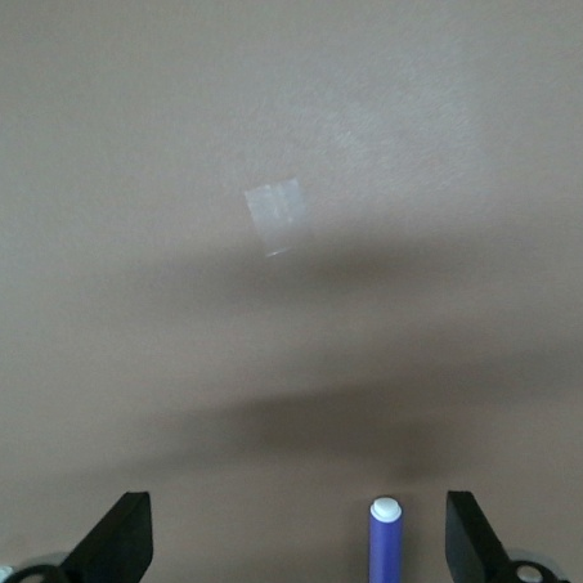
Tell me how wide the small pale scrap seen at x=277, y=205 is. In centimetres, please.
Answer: 2.4 cm
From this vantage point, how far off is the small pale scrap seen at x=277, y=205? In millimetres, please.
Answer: 220 mm
